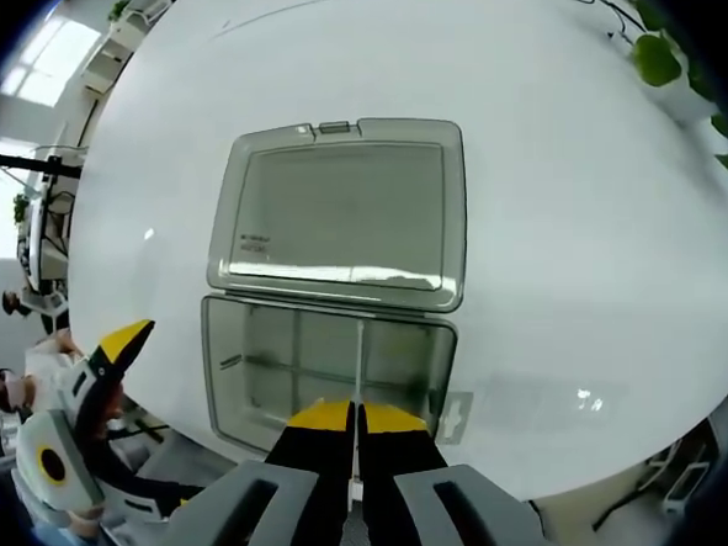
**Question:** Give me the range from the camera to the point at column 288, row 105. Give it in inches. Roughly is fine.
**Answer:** about 7 in

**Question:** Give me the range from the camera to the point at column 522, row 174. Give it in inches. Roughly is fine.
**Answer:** about 6 in

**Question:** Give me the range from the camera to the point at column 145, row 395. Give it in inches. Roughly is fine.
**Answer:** about 9 in

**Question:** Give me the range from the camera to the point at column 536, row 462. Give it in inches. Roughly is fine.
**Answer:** about 6 in

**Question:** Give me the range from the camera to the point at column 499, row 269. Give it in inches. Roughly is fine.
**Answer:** about 6 in

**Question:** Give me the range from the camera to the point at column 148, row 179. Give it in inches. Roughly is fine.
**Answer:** about 9 in

